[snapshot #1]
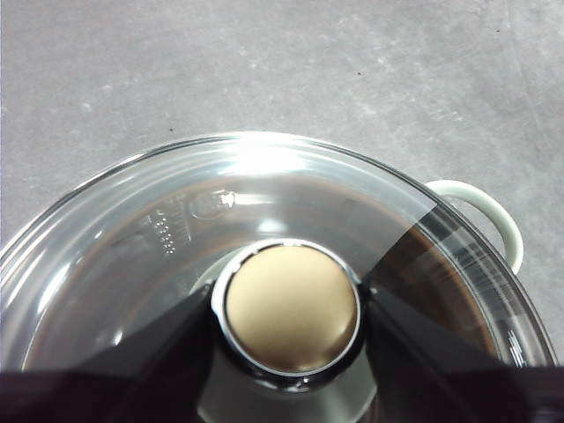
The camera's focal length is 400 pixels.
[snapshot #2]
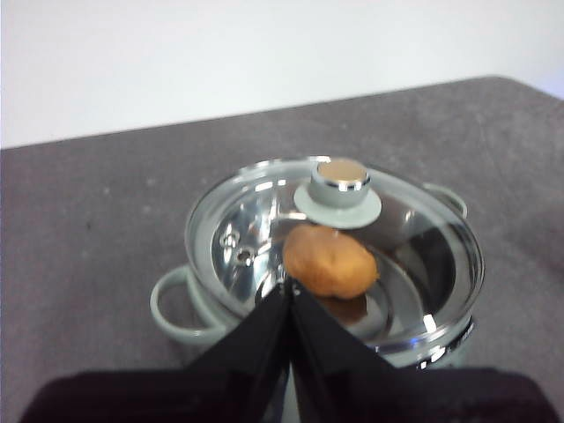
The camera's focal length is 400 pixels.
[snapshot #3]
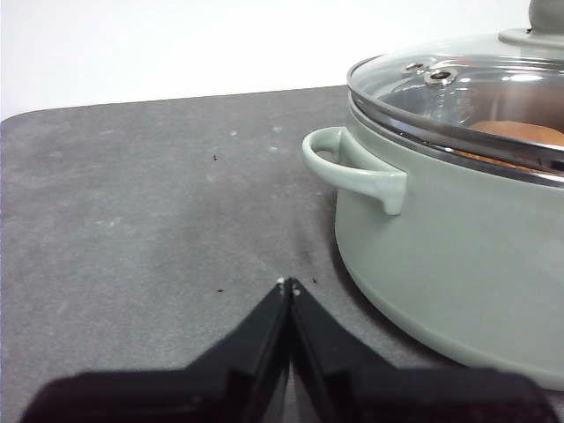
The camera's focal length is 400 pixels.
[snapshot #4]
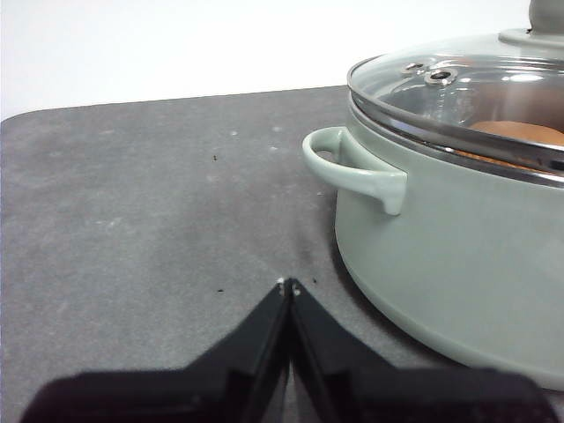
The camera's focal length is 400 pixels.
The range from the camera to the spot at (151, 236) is 37.0cm.
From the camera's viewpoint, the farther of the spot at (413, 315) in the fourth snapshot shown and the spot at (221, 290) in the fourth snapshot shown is the spot at (221, 290) in the fourth snapshot shown.
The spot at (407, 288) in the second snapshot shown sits 40.5cm from the camera.
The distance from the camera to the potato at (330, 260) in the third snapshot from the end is 36.1cm.
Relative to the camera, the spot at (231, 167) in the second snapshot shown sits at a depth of 67.5cm.
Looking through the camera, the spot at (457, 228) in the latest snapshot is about 18.9cm away.
